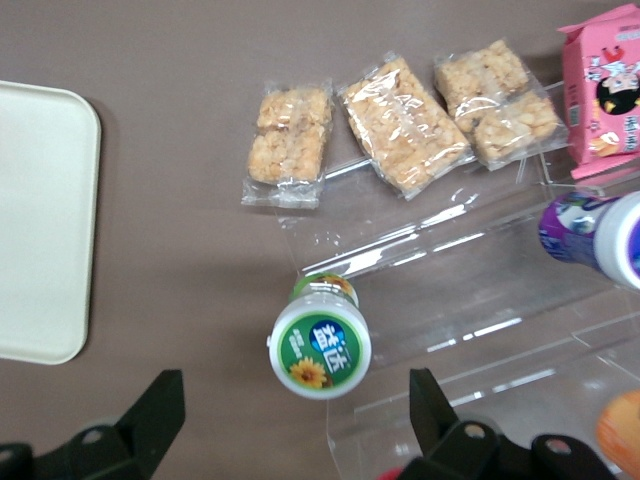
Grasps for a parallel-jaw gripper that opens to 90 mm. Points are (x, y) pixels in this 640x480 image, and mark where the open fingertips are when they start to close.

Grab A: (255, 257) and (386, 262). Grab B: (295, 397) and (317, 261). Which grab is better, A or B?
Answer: B

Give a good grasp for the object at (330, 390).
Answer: [[259, 326], [384, 340]]

